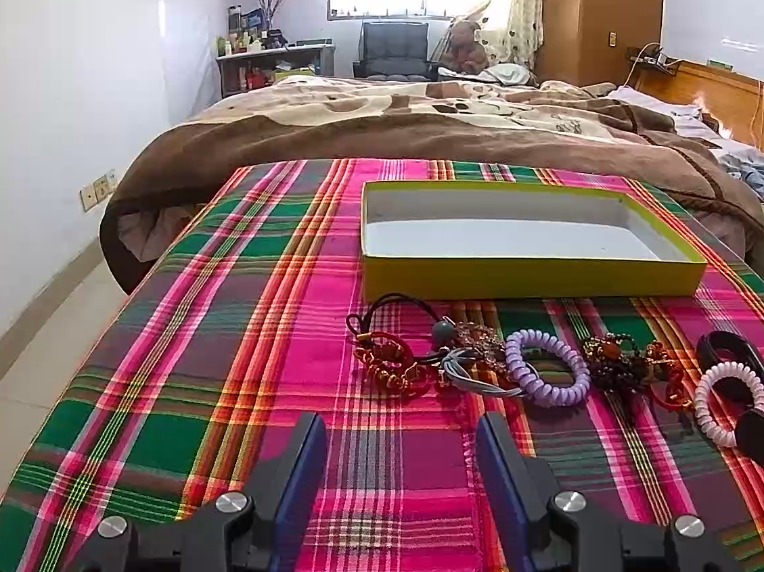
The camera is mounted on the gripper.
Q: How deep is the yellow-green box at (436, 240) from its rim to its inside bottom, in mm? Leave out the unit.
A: 32
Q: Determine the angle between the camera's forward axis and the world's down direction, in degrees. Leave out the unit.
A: 57
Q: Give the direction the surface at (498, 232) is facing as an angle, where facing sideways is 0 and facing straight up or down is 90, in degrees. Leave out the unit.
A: 89
